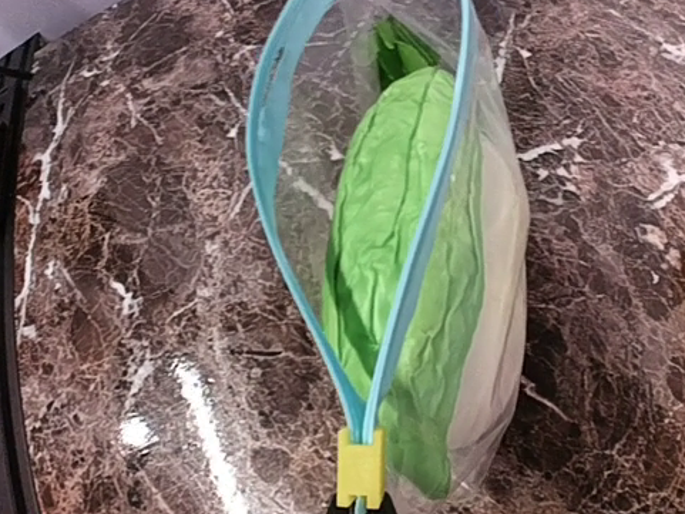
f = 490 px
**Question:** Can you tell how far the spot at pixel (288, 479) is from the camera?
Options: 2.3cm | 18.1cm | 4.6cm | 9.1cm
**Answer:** 18.1cm

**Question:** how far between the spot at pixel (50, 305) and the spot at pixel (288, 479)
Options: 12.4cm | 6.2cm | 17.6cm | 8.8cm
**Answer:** 17.6cm

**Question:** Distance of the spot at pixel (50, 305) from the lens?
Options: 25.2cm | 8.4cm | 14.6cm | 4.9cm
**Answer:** 25.2cm

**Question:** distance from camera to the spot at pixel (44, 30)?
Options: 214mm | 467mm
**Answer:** 467mm

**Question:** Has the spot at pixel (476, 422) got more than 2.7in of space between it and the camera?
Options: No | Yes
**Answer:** Yes

